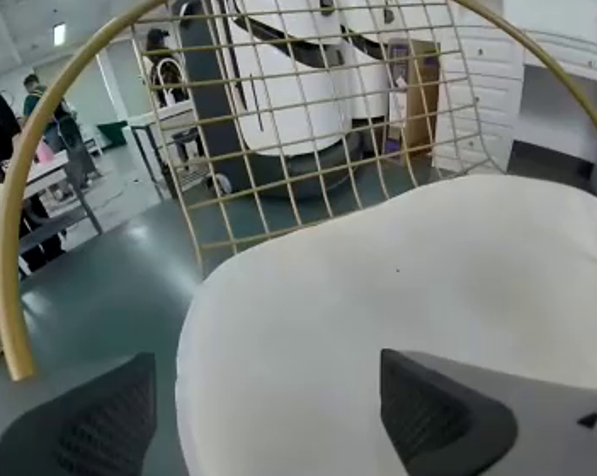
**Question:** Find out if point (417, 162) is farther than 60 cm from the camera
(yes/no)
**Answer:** Yes

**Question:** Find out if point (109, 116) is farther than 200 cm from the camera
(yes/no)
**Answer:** Yes

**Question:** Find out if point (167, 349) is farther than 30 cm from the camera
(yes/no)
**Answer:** Yes

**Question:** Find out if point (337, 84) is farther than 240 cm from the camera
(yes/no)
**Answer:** No

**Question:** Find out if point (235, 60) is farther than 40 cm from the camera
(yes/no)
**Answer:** Yes

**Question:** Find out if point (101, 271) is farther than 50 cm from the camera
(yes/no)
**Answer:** Yes

